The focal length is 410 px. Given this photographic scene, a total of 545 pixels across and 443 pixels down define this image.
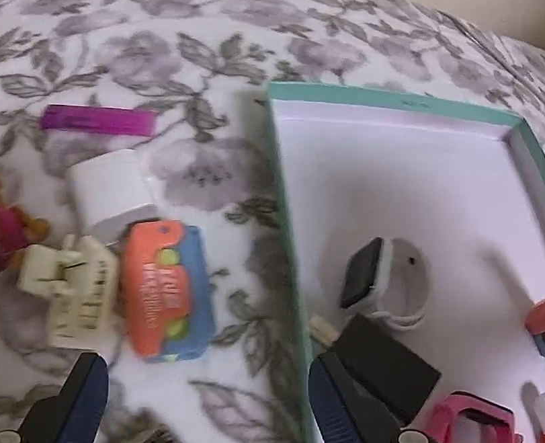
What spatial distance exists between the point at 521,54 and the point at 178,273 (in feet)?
1.659

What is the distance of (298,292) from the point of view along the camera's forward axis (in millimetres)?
191

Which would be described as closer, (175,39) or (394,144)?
(394,144)

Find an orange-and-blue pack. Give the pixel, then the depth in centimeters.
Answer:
[164,295], 18.6 centimeters

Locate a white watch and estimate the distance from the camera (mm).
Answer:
(382, 282), 192 mm

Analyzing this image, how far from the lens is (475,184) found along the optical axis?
11.28 inches

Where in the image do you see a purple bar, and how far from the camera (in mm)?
[100,122], 248 mm

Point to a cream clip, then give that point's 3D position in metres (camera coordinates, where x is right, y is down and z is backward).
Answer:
(73, 292), at (-0.083, 0.029, -0.157)

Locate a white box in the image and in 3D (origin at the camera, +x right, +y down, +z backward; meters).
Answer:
(110, 191), at (-0.084, -0.017, -0.204)

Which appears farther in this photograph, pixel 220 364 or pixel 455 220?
pixel 455 220

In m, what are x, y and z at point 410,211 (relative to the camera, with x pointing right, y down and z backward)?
(0.091, -0.008, -0.260)

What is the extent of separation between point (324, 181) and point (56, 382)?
194 millimetres

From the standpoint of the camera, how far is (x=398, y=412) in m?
0.156

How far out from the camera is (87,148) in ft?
0.804

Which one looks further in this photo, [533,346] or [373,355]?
[533,346]

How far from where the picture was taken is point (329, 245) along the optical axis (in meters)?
0.237

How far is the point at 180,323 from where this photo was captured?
0.599 feet

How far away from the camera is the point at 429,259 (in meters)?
0.245

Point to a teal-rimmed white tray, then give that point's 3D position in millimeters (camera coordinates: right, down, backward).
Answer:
[543, 171], at (225, -45, -285)

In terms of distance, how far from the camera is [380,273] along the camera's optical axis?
19.4 cm

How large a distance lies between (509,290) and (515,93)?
0.247 m

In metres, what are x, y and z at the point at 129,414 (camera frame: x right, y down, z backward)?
(-0.066, 0.092, -0.173)

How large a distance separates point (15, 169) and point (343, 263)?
21.3 centimetres
